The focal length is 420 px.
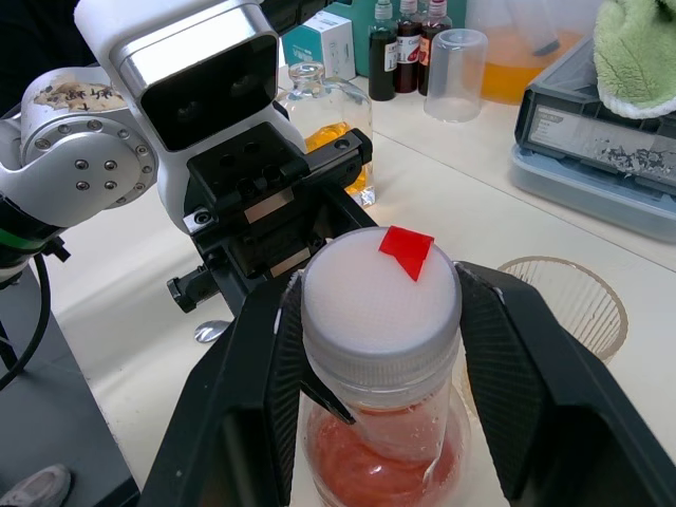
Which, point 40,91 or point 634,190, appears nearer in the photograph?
point 40,91

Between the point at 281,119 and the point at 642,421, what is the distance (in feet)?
0.456

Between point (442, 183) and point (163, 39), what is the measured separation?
376 mm

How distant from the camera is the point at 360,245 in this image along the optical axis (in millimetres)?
99

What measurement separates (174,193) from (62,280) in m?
0.295

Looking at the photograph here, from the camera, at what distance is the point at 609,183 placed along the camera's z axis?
36.5 cm

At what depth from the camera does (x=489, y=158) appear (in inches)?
18.35

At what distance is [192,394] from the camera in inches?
2.49

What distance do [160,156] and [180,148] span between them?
15mm

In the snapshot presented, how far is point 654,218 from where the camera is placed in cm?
34.0

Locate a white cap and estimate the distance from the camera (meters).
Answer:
[380, 290], 0.090 meters

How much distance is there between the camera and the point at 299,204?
153 mm

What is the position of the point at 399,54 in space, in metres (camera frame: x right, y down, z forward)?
(0.082, -0.257, 0.545)

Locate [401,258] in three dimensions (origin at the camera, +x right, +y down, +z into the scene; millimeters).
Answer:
(15, 2, 94)

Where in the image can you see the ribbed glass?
(565, 301)

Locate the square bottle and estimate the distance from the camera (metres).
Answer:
(322, 106), 0.344 metres

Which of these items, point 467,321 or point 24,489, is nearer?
point 467,321

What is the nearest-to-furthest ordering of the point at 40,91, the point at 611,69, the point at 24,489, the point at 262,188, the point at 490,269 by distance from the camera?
the point at 490,269, the point at 262,188, the point at 40,91, the point at 611,69, the point at 24,489

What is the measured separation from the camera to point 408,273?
0.301ft

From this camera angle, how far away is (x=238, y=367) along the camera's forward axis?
64 millimetres
